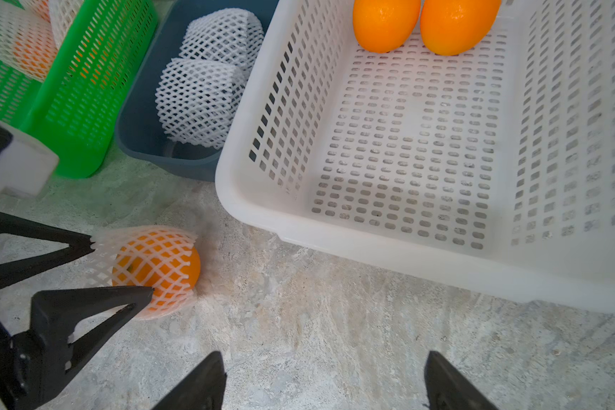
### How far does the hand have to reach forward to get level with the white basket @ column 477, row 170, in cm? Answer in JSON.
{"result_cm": 17.8}

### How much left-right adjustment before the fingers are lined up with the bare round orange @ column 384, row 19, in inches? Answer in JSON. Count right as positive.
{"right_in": 2.6}

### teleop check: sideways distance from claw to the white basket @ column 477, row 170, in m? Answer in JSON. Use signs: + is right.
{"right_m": 0.156}

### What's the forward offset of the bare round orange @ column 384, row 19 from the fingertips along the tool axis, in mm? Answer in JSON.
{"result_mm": 265}

